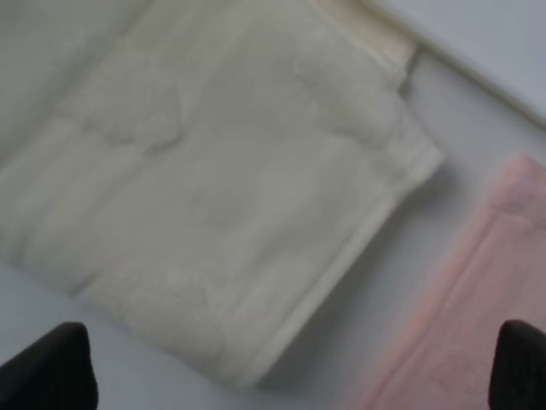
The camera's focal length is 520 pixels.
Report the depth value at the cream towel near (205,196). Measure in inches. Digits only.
6.8
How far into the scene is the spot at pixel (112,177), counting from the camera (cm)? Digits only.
17.1
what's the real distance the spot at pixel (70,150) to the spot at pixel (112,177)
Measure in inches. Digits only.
0.6
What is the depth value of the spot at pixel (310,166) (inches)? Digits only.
6.9
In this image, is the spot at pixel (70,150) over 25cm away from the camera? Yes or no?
no
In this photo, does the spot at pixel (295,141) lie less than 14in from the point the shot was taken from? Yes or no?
yes
